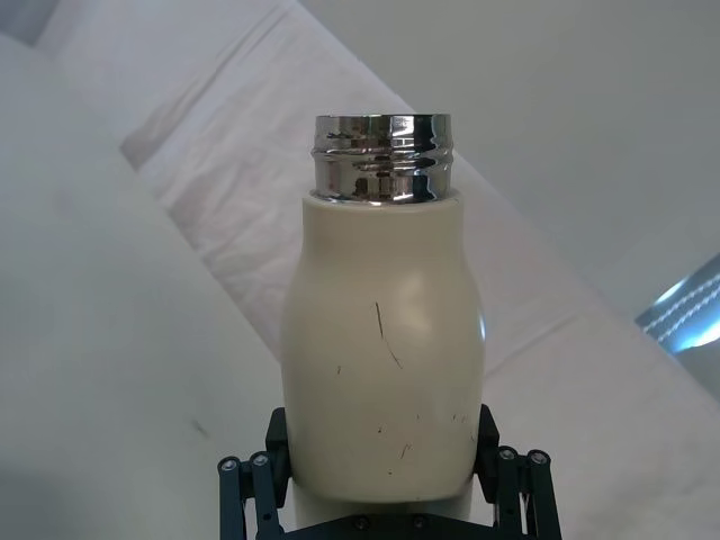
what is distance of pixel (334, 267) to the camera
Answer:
Looks like 12.3 centimeters.
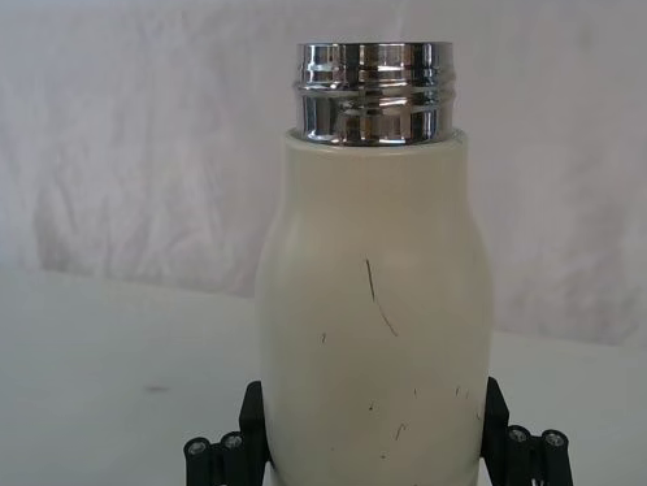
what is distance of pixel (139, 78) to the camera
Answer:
Looks like 57.0 centimeters.
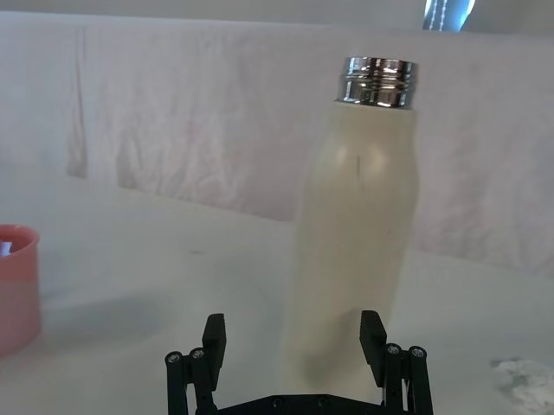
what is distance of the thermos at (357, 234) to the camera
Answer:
Looks like 17.3 centimeters.
